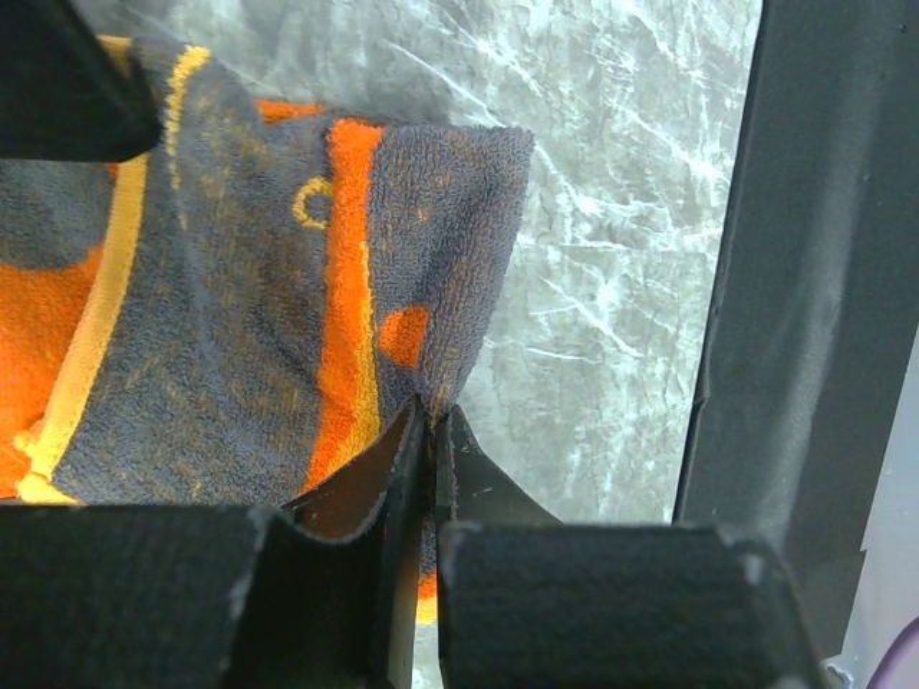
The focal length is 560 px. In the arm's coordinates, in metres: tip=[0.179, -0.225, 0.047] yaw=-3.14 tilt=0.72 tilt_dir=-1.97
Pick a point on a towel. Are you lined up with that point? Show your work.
Towel: pixel (231, 300)
Spot straight below the gripper: (400, 373)
Error right in the picture: about -0.050 m
Error up in the picture: about 0.030 m
Picture right, in the arm's axes = (cos(yaw), sin(yaw)) = (cos(-3.14), sin(-3.14)) = (-1.000, -0.002)
Picture up, in the arm's axes = (-sin(yaw), cos(yaw)) = (0.002, -1.000)
Move = error right * picture right + error up * picture up = -0.050 * (-1.000, -0.002) + 0.030 * (0.002, -1.000) = (0.050, -0.030) m
New position = tip + move = (0.179, -0.225) + (0.050, -0.030) = (0.229, -0.255) m
Length of the move = sqrt(0.050^2 + (-0.030)^2) = 0.058 m
Lined up (within 0.02 m)? 0.058 >= 0.02, so no
